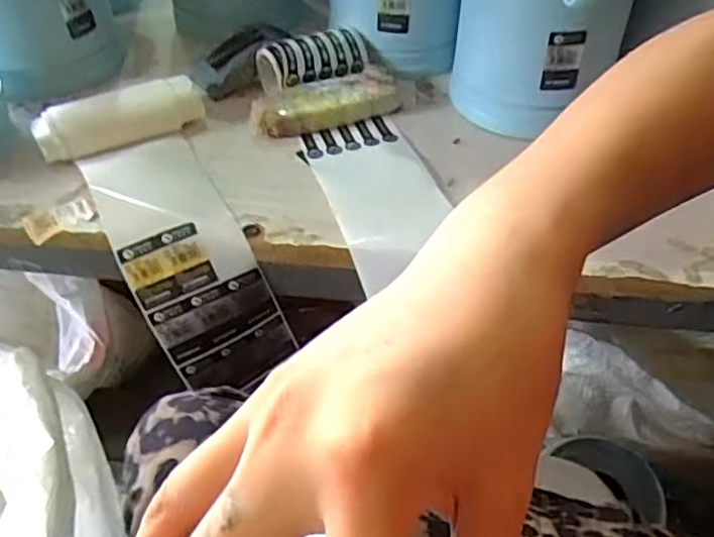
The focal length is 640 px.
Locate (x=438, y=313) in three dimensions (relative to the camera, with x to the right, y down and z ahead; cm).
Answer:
(2.3, 1.2, 17.8)

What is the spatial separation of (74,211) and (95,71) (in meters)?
0.219

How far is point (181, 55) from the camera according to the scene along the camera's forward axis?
2.522 feet

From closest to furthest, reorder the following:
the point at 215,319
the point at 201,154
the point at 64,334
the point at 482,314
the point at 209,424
the point at 482,314
the point at 209,424
the point at 215,319
the point at 201,154
the point at 64,334

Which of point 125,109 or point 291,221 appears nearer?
point 291,221

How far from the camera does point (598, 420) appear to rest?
0.798 m

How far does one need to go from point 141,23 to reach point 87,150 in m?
0.265

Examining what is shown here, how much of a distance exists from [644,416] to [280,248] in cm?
54.5

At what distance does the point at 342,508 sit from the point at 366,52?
59.6 centimetres

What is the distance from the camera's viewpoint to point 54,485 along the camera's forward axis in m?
0.458

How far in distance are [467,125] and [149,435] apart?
41.3cm

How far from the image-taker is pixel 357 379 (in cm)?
16.3

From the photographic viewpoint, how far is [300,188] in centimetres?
56.7

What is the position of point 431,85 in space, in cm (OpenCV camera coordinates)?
(7.8, -19.3, 67.6)

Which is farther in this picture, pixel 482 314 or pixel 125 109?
pixel 125 109

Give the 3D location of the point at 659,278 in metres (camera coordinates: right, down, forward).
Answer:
(0.233, 0.007, 0.494)

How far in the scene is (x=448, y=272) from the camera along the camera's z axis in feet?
0.637

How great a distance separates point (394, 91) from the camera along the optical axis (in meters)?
0.634

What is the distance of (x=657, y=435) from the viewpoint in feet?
2.632

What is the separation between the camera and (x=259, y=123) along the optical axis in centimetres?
61.0

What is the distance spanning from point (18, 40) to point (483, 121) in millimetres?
468

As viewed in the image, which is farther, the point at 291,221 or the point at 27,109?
the point at 27,109

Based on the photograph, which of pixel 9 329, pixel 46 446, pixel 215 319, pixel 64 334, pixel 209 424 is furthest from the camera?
pixel 9 329
